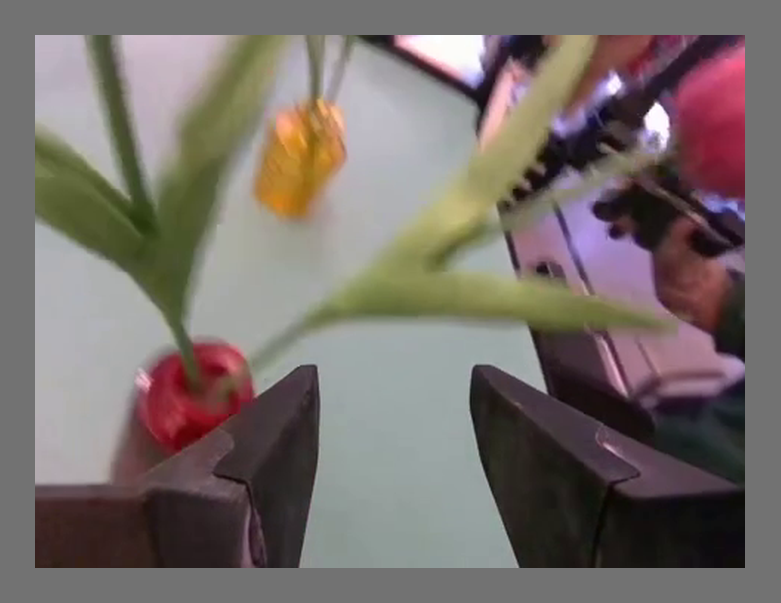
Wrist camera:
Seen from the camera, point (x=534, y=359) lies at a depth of 544mm.
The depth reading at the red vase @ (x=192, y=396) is 186mm.
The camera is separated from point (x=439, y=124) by 755mm.
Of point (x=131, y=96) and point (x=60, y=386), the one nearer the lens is point (x=60, y=386).
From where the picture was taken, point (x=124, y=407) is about 283mm away.
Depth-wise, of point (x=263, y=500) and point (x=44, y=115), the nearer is point (x=263, y=500).
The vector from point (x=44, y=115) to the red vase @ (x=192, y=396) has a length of 339mm.
